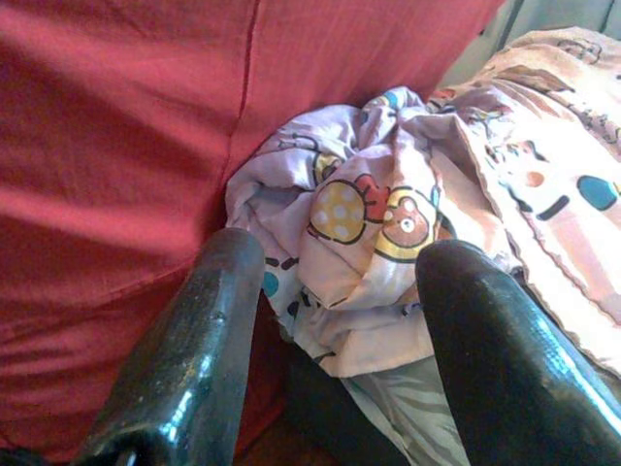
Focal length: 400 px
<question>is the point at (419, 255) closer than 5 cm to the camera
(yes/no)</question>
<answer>no</answer>
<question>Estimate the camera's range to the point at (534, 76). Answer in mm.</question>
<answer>914 mm</answer>
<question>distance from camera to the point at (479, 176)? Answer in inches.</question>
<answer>16.0 in</answer>
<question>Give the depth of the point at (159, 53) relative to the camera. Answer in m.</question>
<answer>0.235 m</answer>
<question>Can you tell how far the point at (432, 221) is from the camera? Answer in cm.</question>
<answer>36.4 cm</answer>
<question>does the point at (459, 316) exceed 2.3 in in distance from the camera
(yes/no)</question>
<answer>yes</answer>
